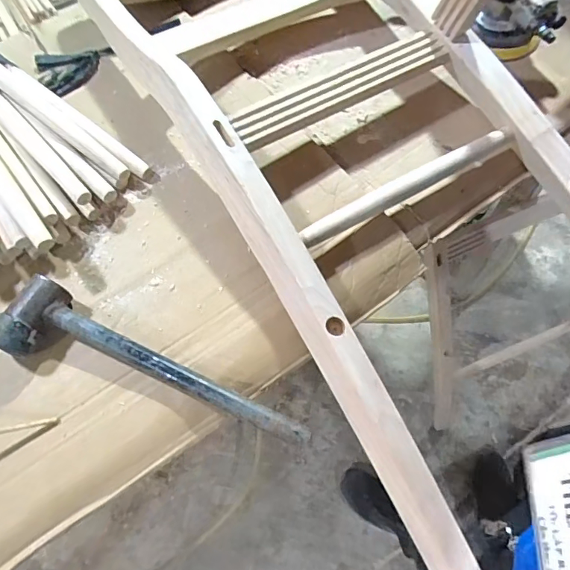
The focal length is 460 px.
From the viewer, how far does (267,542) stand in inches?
43.12

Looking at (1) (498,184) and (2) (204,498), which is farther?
(2) (204,498)

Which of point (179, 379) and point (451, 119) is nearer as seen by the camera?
point (179, 379)

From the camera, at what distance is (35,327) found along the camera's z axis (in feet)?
1.528

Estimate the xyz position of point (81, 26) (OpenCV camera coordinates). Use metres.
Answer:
(-0.313, -0.397, 0.713)

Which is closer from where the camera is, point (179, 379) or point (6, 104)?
point (179, 379)

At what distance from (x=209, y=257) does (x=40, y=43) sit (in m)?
0.484

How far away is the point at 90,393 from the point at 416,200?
1.372 feet

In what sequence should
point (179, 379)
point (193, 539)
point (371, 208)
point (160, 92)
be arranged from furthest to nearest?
1. point (193, 539)
2. point (160, 92)
3. point (371, 208)
4. point (179, 379)

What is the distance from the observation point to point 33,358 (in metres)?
0.483

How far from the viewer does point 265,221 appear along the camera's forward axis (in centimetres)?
47.0

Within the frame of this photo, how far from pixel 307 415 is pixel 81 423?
2.808 feet

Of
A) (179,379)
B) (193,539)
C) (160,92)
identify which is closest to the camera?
(179,379)

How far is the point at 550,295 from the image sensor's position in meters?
1.328

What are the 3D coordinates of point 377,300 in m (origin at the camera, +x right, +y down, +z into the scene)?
(0.102, 0.017, 0.510)

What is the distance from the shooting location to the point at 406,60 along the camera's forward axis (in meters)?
0.568

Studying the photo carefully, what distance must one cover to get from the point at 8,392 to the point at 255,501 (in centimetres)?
81.9

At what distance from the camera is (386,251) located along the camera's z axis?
0.516 meters

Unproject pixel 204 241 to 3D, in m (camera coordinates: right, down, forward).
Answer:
(-0.093, -0.050, 0.532)

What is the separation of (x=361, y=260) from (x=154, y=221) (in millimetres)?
248

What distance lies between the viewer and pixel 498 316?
1.326 meters

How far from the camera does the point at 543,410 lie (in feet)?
3.921

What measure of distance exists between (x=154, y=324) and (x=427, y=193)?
1.148 feet
